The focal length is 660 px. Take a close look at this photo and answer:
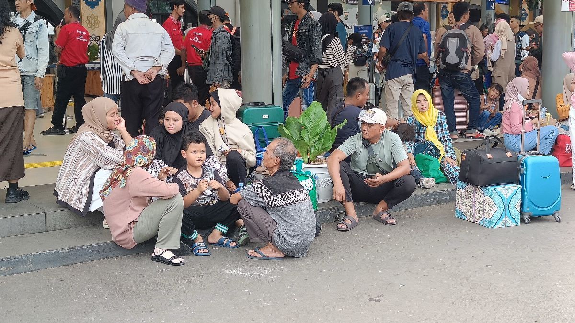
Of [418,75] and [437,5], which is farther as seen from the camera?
[437,5]

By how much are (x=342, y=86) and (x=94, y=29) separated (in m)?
10.2

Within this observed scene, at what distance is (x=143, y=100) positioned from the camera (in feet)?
21.6

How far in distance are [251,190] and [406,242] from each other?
140 cm

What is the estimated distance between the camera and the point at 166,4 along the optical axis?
18.8 metres

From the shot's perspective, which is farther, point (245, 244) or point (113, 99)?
point (113, 99)

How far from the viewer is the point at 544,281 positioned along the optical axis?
4.36 m

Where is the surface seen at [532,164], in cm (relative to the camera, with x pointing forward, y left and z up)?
(584, -218, -3)

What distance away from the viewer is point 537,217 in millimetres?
6098

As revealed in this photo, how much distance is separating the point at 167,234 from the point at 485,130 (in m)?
6.68

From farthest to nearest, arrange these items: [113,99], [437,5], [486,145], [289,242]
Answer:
1. [437,5]
2. [113,99]
3. [486,145]
4. [289,242]

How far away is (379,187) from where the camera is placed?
5.95 m

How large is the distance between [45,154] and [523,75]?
23.5 ft

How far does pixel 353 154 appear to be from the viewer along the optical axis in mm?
5969

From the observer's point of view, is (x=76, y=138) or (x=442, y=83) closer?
(x=76, y=138)

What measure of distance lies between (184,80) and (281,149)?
567 centimetres

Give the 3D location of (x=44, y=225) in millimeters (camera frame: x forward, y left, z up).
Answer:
(5168, 1913, -502)

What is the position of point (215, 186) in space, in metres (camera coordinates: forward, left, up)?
(4.91, 0.54, -0.19)

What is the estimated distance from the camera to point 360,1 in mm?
16031

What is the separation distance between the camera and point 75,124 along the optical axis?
10.2 m

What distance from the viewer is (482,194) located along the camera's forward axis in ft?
19.0

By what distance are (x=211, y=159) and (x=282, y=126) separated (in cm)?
127

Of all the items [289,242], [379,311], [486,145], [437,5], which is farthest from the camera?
[437,5]
